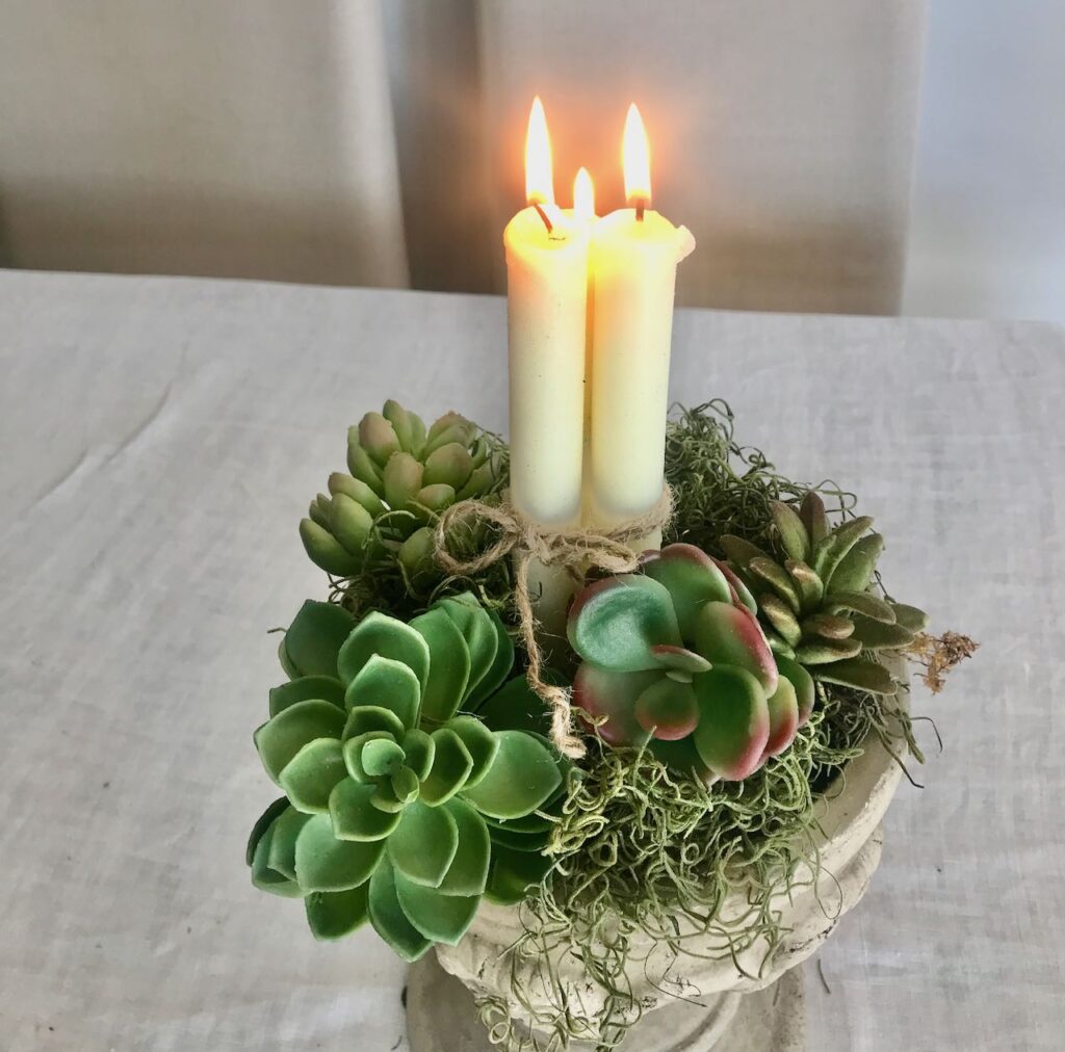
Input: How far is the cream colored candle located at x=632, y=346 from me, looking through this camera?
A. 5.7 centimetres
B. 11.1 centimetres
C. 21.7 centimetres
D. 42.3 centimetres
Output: D
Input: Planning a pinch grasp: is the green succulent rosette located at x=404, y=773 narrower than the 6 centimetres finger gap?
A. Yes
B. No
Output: B
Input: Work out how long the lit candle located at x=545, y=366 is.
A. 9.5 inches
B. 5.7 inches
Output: B
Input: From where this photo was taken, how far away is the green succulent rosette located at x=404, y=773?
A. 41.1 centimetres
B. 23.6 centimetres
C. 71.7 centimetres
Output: A
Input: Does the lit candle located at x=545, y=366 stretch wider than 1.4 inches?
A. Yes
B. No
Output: B
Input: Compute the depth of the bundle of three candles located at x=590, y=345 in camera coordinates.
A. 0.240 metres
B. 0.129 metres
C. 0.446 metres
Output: C
